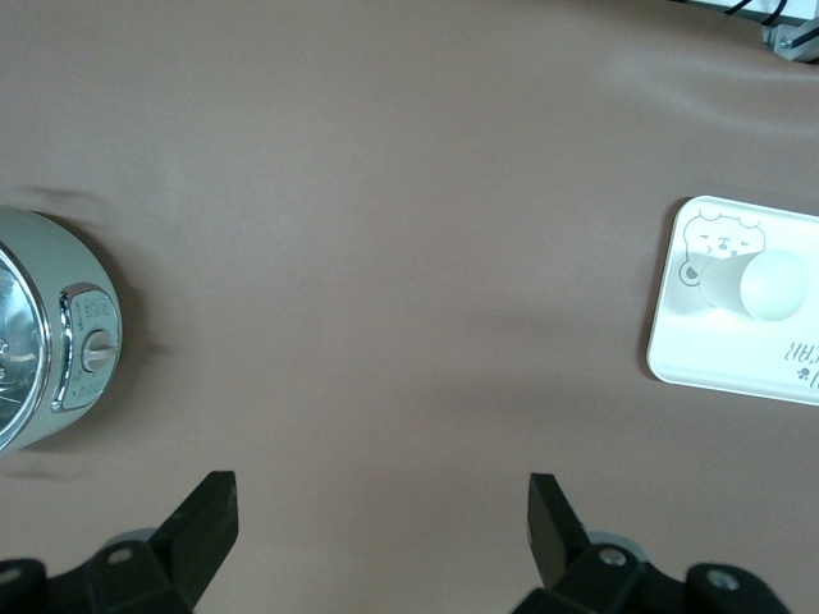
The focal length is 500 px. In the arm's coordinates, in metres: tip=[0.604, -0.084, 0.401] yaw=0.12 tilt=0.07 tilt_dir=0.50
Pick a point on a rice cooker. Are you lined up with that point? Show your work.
Rice cooker: at (60, 326)
Where the gripper would land: (382, 345)
Offset right in the image ≈ -0.281 m
Offset up in the image ≈ 0.040 m
Image right, in the arm's axes = (cos(yaw), sin(yaw)) = (cos(0.12), sin(0.12)) = (0.993, 0.120)
Image up, in the arm's axes = (-sin(yaw), cos(yaw)) = (-0.120, 0.993)
Move = offset right × image right + offset up × image up = -0.281 × (0.993, 0.120) + 0.040 × (-0.120, 0.993) = (-0.284, 0.006) m
Goal = tip + move = (0.604, -0.084) + (-0.284, 0.006) = (0.320, -0.078) m
Distance to move = √((-0.284)² + 0.006²) = 0.284 m
Lined up (within 0.02 m)? 0.284 ≥ 0.02, so no
